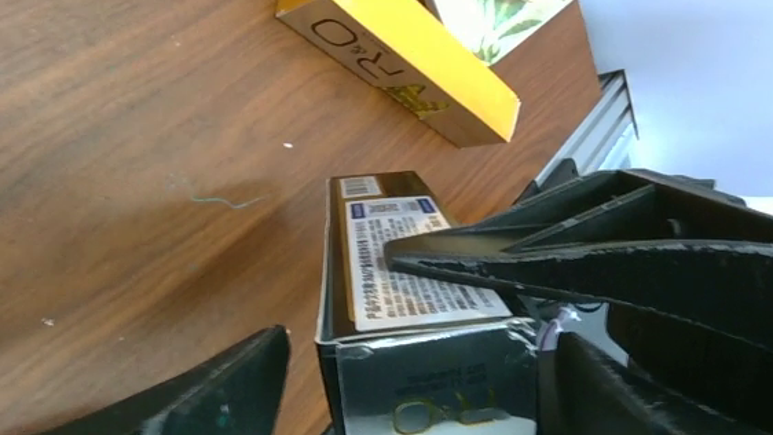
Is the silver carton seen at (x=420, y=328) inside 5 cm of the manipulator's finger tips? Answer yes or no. Yes
